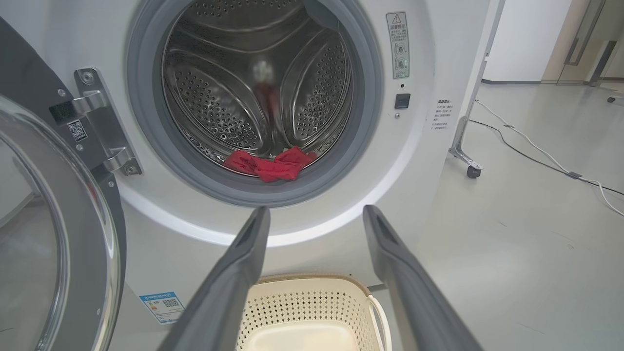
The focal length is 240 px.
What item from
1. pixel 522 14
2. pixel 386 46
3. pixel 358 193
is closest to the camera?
pixel 386 46

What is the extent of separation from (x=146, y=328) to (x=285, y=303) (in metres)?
0.300

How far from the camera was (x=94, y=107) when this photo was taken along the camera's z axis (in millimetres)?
251

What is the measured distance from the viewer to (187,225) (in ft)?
1.203

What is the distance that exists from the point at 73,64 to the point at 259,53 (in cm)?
38.1

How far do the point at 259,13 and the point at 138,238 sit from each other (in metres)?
0.474

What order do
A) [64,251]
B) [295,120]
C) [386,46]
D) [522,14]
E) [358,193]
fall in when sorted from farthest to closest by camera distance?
[522,14]
[295,120]
[358,193]
[386,46]
[64,251]

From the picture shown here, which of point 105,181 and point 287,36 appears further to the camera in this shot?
point 287,36

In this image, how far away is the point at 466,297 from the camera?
0.538 meters

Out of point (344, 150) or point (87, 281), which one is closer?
point (87, 281)

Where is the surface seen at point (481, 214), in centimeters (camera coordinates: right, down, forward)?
(57.3, 14.0, 78.6)

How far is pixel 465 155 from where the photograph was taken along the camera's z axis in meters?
1.033

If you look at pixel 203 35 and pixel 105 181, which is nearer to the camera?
pixel 105 181

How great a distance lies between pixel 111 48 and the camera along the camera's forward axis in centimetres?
24.2

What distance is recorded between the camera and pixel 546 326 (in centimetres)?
47.6

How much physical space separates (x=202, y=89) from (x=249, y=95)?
0.373 feet

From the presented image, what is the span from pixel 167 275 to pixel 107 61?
12.94 inches

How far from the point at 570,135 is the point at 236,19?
1949 millimetres

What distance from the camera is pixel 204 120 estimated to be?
626mm

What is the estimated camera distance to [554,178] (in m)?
0.963

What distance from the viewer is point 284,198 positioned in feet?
1.246

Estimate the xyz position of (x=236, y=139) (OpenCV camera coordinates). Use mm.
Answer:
(-203, -92, 663)

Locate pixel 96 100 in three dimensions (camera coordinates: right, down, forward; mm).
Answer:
(-231, -79, 253)
